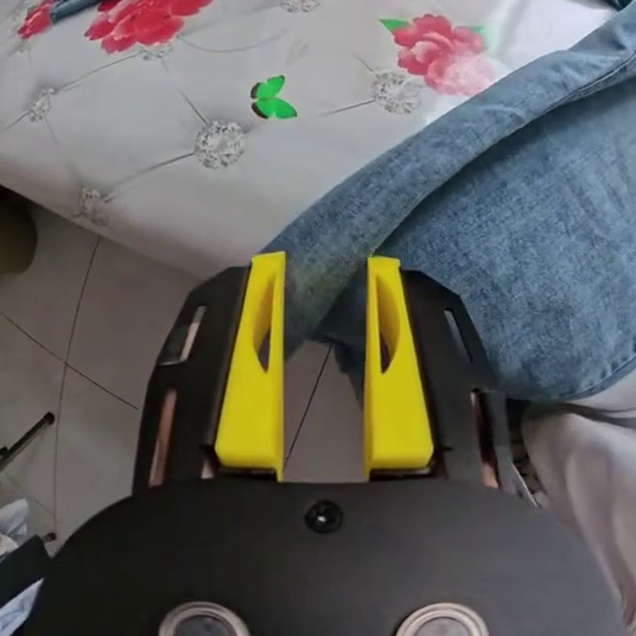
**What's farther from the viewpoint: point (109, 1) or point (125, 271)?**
point (125, 271)

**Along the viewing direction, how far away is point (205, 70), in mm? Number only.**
201

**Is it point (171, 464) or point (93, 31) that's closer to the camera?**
point (171, 464)

